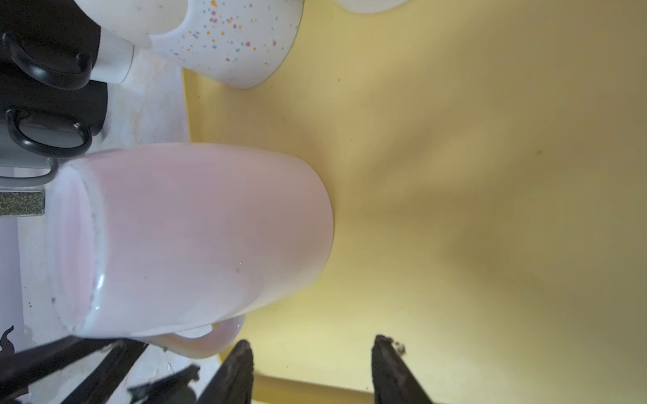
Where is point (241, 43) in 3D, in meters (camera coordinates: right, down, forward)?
(-0.044, -0.080, 0.143)

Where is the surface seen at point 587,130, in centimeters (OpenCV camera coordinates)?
(8.9, -2.3, 9.7)

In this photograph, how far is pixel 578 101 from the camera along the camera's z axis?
0.098m

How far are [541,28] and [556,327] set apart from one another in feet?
0.331

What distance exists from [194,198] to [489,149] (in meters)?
0.113

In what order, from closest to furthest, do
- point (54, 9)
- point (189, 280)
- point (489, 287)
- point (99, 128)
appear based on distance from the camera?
1. point (189, 280)
2. point (489, 287)
3. point (54, 9)
4. point (99, 128)

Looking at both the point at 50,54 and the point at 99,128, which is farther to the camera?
the point at 99,128

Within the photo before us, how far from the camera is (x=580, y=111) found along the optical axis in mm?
97

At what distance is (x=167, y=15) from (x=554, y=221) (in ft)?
0.567

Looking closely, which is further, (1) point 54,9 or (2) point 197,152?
(1) point 54,9

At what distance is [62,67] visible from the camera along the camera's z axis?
9.30 inches

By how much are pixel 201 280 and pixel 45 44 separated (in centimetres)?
28.4

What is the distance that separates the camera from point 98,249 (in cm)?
7.4

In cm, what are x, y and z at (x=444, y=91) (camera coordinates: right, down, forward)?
(5.1, -4.5, 12.0)

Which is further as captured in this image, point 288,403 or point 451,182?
point 288,403

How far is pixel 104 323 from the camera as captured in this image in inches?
3.22

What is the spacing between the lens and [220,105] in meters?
0.200

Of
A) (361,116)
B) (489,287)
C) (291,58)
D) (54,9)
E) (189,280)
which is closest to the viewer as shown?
(189,280)

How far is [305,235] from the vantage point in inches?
5.19

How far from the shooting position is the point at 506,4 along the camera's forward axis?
107mm

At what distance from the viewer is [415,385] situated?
0.072 meters

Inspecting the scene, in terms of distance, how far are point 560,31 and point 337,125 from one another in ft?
0.302

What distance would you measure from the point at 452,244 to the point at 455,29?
0.085 m
